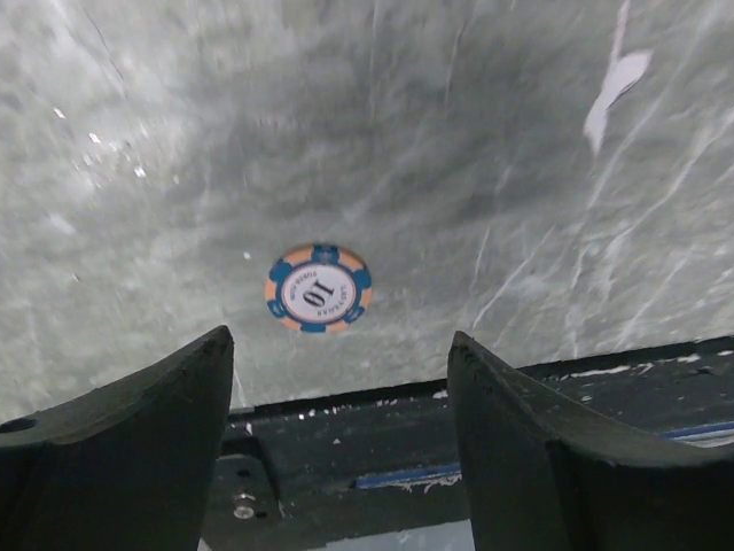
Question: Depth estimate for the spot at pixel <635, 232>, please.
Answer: Close to 19.1 centimeters.

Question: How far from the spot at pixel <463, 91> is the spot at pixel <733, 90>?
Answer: 9.0 centimeters or so.

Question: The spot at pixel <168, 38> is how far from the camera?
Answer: Roughly 13.3 centimeters from the viewpoint.

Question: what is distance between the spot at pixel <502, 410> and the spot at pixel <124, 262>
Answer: Approximately 14.1 centimeters.

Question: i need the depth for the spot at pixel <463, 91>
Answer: The camera is 15.1 centimeters from the spot at pixel <463, 91>.

